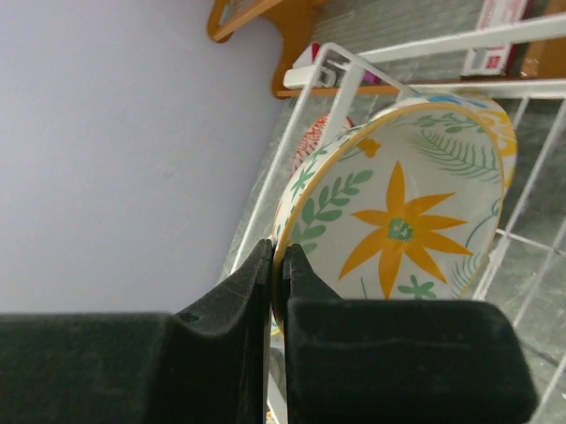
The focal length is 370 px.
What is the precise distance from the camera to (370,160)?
16.8 cm

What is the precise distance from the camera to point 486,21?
28.4 centimetres

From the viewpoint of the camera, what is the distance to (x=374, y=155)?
168 mm

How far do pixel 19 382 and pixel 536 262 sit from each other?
273 mm

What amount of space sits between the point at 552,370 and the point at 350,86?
0.230 meters

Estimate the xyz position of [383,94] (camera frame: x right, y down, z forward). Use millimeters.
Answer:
(116, -136, 420)

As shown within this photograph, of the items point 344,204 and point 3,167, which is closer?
point 344,204

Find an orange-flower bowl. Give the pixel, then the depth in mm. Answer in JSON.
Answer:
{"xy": [401, 217], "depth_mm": 189}

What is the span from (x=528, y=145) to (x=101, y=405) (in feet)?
0.991

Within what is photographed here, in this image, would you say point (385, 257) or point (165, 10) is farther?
point (165, 10)

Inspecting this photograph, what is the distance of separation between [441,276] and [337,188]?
7.8 cm

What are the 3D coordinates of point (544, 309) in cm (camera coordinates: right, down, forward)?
(16.1, 6.0, 21.9)

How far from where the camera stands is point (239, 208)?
74.2 cm

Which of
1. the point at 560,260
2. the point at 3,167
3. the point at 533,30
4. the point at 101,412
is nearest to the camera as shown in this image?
the point at 101,412

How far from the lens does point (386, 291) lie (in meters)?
0.192

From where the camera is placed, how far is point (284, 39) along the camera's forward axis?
63.3 cm

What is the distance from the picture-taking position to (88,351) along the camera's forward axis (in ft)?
0.105

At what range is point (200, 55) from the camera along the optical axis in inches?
24.90
